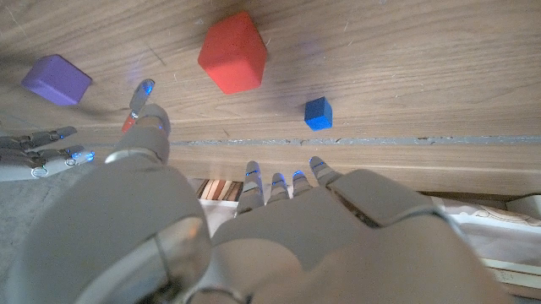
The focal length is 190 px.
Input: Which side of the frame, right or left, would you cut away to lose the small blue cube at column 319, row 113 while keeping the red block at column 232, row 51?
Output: right
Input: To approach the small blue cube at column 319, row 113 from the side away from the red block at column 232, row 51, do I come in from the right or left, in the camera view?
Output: right
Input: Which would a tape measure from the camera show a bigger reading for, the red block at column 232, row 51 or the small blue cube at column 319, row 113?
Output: the small blue cube
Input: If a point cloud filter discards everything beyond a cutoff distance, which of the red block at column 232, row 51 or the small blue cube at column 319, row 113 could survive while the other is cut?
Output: the red block
